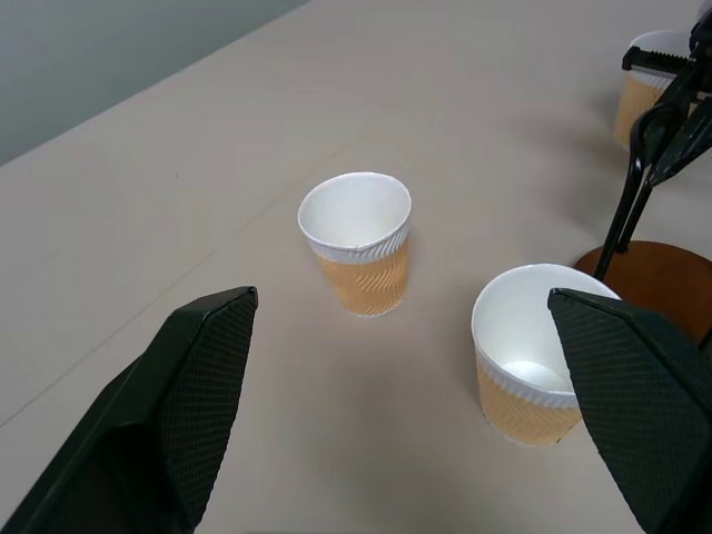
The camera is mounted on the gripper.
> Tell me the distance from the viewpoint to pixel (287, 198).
0.429 m
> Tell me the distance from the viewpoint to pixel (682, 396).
0.062 m
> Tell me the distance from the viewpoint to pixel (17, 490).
0.277 m
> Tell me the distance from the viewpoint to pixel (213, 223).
0.421 m
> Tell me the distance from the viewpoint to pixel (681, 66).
0.269 m
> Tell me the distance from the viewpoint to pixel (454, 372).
0.286 m
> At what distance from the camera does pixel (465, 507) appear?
0.234 m
